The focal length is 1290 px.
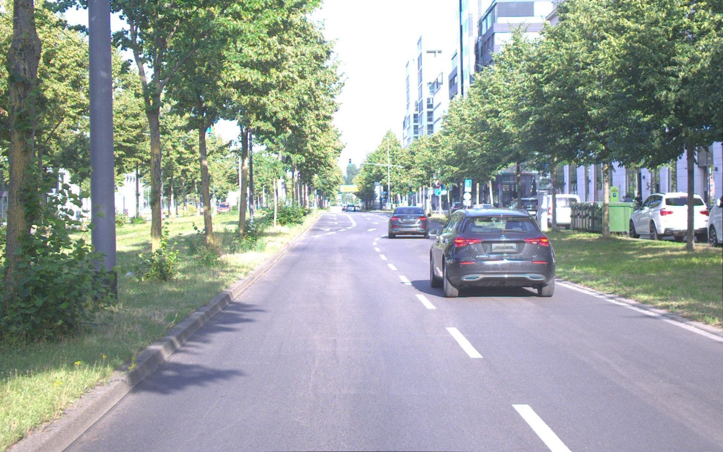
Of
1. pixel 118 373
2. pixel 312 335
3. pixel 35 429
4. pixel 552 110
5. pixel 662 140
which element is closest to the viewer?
pixel 35 429

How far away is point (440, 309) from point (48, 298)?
8181 mm

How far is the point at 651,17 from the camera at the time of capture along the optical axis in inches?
1219

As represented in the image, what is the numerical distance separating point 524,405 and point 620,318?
7.49 m

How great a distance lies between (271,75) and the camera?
102ft

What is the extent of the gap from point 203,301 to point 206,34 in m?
8.15

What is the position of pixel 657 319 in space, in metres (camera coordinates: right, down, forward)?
(4.00, 1.31, 17.31)

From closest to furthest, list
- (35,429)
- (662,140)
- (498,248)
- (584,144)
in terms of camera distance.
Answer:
(35,429) → (498,248) → (662,140) → (584,144)

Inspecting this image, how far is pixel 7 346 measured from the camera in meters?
11.9

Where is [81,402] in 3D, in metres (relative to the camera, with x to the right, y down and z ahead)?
(-1.91, 1.24, 8.86)

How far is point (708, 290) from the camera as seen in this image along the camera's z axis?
20.9m

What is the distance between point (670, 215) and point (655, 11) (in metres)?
13.5

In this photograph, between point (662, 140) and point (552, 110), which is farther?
point (552, 110)

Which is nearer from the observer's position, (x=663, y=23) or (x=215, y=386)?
(x=215, y=386)

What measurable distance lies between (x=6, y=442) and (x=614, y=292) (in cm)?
1578

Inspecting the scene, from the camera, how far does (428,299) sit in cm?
2101

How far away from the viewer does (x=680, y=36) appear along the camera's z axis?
30.9 metres

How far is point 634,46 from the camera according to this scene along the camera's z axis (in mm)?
30755

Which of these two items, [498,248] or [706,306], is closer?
[706,306]

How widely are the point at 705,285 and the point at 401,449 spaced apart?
15.1m

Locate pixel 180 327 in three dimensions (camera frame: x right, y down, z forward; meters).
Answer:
(-2.00, 1.18, 14.42)

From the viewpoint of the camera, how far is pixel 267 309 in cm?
1929

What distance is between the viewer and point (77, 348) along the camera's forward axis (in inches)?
475
